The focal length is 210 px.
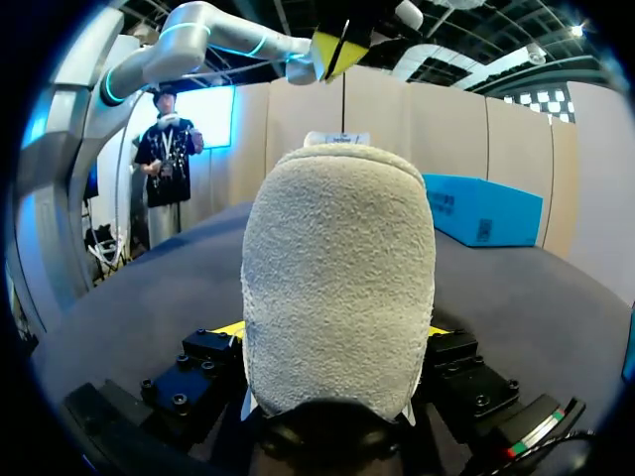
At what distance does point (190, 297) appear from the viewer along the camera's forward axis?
183 millimetres

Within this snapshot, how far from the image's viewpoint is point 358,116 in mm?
1446

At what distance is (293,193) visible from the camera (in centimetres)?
6.4

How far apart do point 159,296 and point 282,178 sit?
0.737ft

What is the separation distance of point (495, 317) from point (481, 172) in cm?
194.1

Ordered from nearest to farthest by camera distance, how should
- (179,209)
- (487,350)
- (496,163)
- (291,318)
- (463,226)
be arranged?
(291,318) < (487,350) < (463,226) < (179,209) < (496,163)

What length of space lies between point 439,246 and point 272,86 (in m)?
2.10

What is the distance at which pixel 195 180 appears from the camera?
5.283ft

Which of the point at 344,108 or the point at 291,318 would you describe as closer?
the point at 291,318

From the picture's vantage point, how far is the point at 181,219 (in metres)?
1.31

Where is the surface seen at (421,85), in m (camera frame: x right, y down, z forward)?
(0.833, -1.474, 1.396)

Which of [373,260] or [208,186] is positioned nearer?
[373,260]

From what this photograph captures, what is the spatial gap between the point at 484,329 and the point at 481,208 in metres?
0.29

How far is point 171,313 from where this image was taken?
15.1 cm

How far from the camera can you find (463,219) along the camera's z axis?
1.238 ft

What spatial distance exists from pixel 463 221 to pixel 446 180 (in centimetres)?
11.7

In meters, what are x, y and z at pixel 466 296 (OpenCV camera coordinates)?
(0.158, 0.061, 0.202)

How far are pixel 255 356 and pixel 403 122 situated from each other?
1.96 metres

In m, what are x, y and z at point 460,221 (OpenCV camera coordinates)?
(0.280, -0.049, 0.389)

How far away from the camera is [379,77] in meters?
1.36

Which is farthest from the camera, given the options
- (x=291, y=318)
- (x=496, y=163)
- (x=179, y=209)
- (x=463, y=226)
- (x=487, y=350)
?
(x=496, y=163)

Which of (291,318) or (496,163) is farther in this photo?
(496,163)

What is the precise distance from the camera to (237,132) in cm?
162.0
